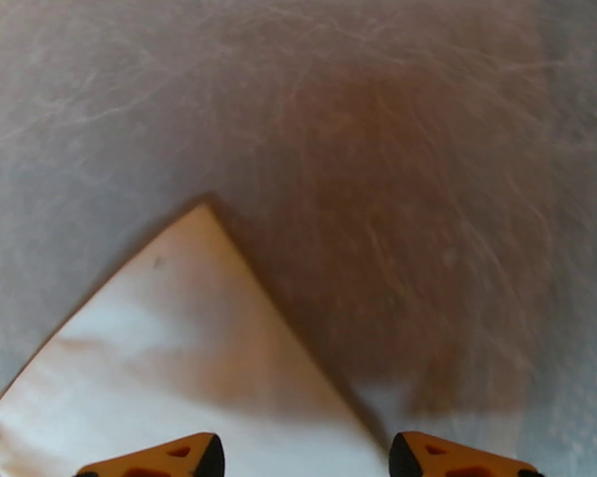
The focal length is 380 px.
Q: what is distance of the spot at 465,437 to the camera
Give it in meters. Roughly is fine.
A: About 0.10 meters.
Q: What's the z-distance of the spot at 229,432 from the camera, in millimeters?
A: The camera is 106 millimeters from the spot at 229,432.
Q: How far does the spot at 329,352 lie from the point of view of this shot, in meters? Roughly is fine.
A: The spot at 329,352 sits about 0.10 meters away.
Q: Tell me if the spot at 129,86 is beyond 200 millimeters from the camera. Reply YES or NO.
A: NO
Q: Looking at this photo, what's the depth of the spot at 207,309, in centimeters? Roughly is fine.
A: Roughly 10 centimeters.
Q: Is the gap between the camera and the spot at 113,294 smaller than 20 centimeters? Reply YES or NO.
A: YES
